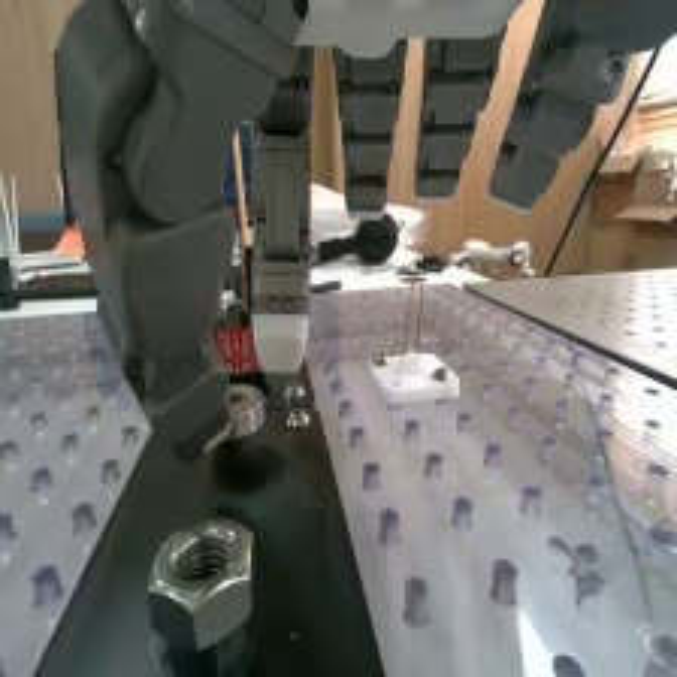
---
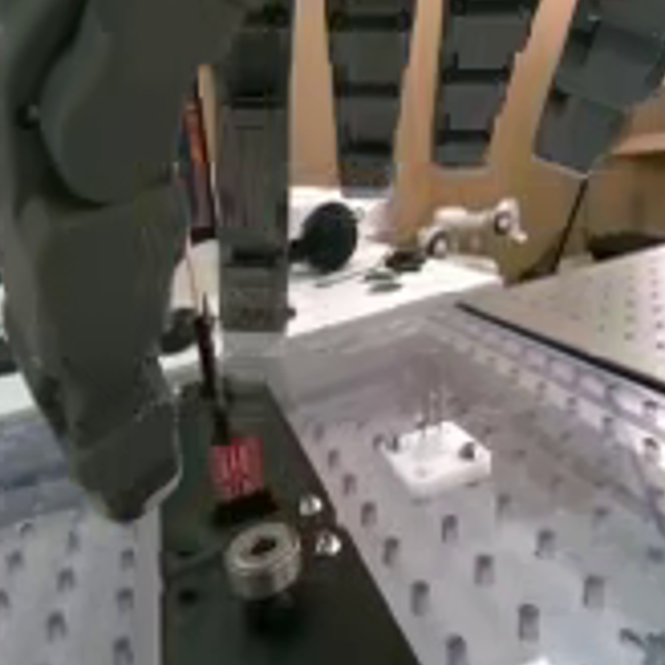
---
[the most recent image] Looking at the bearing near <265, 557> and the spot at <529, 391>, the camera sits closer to the bearing near <265, 557>.
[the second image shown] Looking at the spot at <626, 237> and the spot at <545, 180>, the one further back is the spot at <545, 180>.
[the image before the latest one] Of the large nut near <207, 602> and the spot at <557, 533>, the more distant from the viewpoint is the spot at <557, 533>.
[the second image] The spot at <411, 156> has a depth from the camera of 108.3 inches.
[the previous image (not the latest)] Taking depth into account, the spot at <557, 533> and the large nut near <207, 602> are 4.0 inches apart.
